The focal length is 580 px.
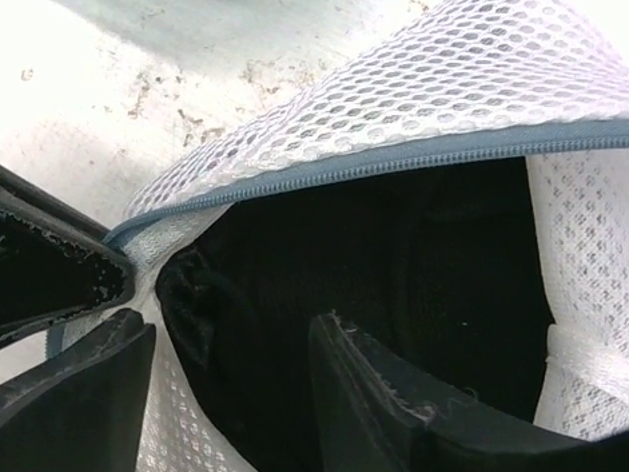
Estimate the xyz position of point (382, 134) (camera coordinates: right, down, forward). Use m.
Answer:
(0.013, -0.020, 0.120)

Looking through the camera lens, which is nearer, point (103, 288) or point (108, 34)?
point (103, 288)

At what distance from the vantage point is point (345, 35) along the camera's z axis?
24.9 cm

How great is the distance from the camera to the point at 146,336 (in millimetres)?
134

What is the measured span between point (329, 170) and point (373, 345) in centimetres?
3.7

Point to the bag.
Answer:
(480, 67)

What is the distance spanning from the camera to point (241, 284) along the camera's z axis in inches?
8.27

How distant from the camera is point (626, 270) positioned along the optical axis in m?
0.164

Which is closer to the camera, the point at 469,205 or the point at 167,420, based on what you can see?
the point at 167,420

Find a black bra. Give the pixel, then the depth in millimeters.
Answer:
[401,269], 217 millimeters

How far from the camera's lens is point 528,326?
0.705 feet

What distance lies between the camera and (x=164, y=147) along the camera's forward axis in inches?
9.79

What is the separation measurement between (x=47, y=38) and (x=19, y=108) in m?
0.037

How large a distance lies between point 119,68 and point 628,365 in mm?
225

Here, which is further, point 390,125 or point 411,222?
point 411,222

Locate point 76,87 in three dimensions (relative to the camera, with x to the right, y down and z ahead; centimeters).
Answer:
(-11.0, -6.9, 25.8)

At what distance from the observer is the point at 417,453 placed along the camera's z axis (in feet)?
0.218

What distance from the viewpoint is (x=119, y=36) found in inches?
10.25

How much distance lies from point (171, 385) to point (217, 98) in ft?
0.439
